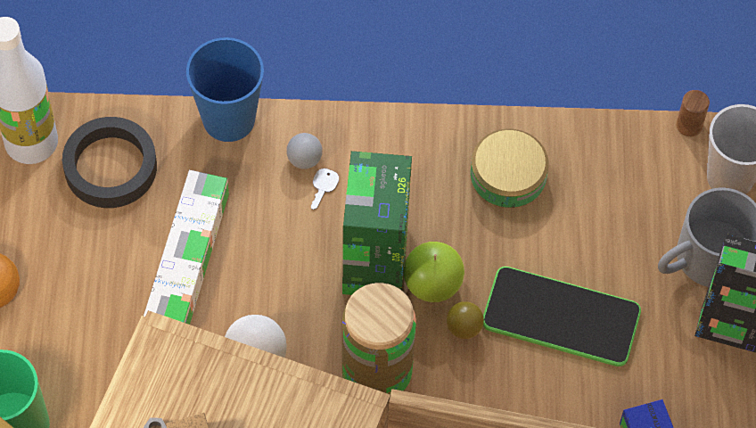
[request] Tell me how wide the roll of tape is. (in feet) Number only.
[reply] 0.3
[request] Give me the range from the camera to the roll of tape. (in feet) Number only.
[reply] 8.2
[request] Checking: how far is the bottle from my camera right now in feet? Number only.
[reply] 7.8
[request] the depth at the cylinder at (693, 112) in feet? Number only.
[reply] 8.1
[request] Would the ball at (464, 320) go between two walls 0.08 feet apart?
[reply] nope
